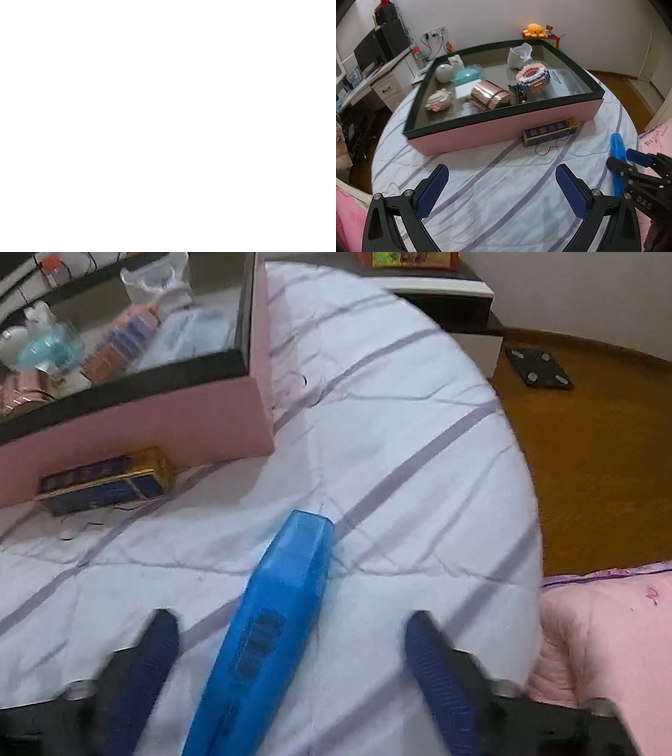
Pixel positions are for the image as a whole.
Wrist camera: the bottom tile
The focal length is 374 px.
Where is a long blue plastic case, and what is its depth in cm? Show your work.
Pixel: (263, 658)
Edge pixels: (225, 635), (298, 664)
Span in pixels = √((298 − 225)² + (664 − 635)²) = 79 px
Physical span ≈ 2.6 cm
Distance from the camera = focal length × physical span / span in pixels = 374 × 2.6 / 79 = 12.3 cm
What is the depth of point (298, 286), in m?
0.266
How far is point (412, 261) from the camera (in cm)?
91.0
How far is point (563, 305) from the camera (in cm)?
109.6
